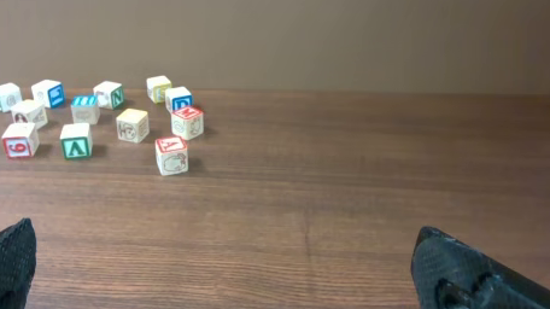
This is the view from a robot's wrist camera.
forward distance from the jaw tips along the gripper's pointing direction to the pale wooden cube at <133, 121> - 354 millimetres
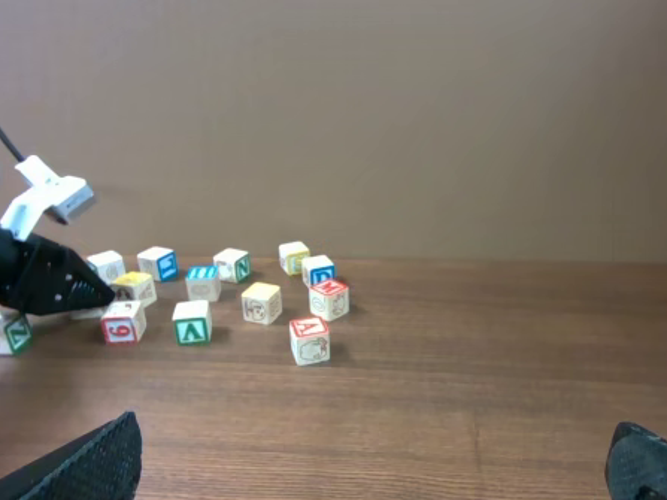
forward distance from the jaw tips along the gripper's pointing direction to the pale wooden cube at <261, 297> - 355 millimetres
